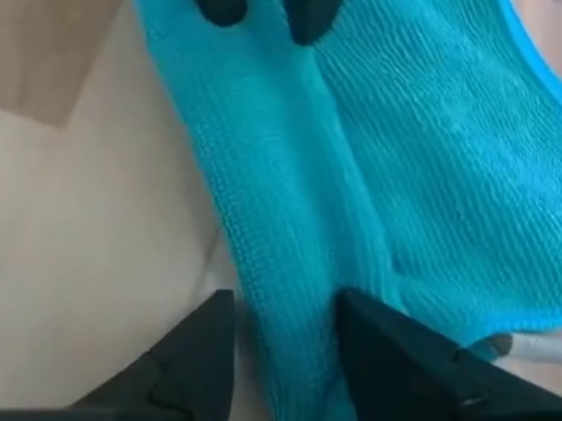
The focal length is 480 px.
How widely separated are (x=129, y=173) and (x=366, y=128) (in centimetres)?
6.1

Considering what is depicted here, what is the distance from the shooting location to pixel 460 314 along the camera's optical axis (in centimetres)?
11.0

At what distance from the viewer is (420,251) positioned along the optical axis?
0.116 metres

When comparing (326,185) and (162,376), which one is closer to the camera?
(162,376)

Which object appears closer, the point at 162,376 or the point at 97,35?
the point at 162,376

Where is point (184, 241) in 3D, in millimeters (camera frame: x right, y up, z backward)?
(-24, -8, -115)

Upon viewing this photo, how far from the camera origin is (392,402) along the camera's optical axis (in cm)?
7.9

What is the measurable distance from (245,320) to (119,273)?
3.1cm

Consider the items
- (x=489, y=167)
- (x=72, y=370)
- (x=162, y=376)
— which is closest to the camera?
(x=162, y=376)

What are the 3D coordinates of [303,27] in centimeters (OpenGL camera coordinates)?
(0.5, 4.0, -10.7)

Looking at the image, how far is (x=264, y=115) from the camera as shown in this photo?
0.375 feet

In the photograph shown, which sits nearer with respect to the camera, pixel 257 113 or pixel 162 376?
pixel 162 376

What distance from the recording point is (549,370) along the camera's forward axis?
0.461ft

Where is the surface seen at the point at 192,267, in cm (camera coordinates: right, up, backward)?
(-2.1, -1.4, -11.3)

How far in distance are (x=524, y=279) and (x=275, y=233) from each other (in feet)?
0.204

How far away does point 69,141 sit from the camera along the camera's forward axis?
0.115 m

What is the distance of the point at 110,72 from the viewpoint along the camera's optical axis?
12.6cm

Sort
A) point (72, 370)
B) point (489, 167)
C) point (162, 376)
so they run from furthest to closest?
1. point (489, 167)
2. point (72, 370)
3. point (162, 376)

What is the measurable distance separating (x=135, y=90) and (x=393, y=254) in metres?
0.079

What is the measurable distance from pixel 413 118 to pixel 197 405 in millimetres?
92

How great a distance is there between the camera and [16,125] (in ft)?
0.366

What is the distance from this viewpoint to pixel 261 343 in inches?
4.03

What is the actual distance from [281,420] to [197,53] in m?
0.087
